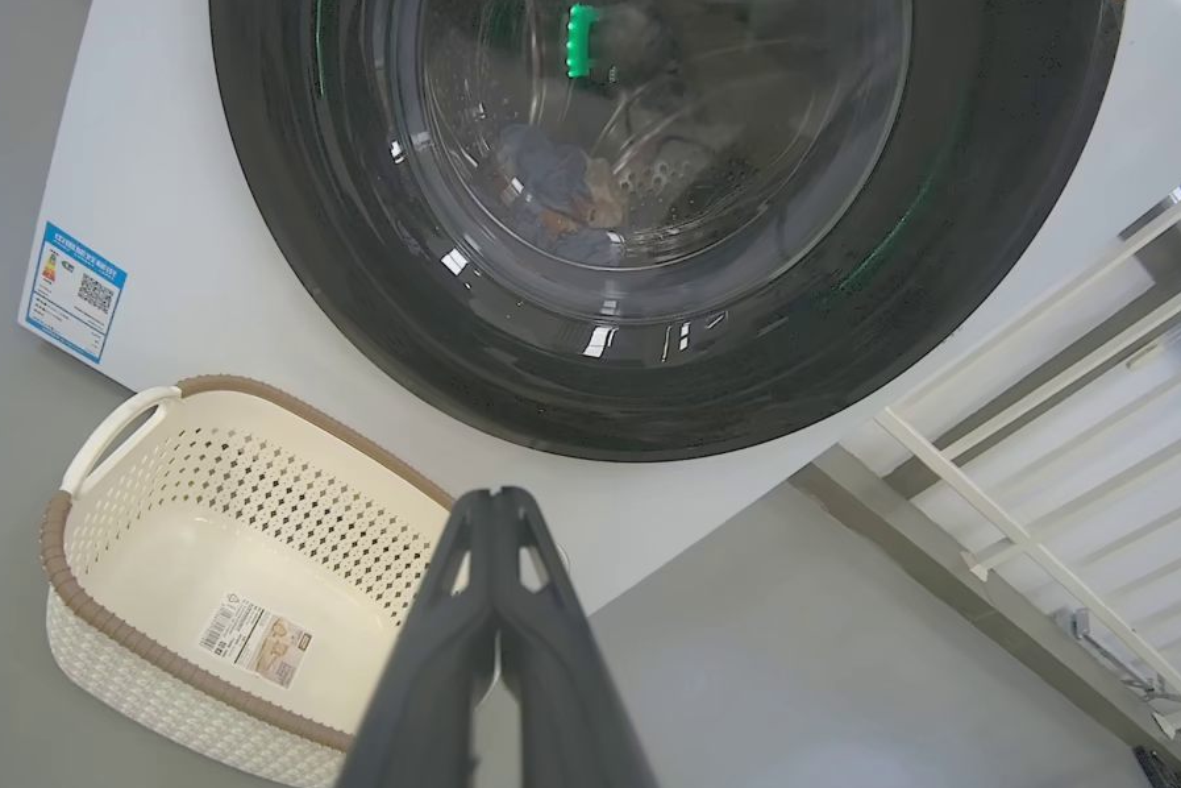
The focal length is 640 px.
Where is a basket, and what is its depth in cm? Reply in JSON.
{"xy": [236, 542], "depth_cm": 53.5}
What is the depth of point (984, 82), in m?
0.32
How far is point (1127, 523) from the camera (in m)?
1.43
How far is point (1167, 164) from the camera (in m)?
0.34
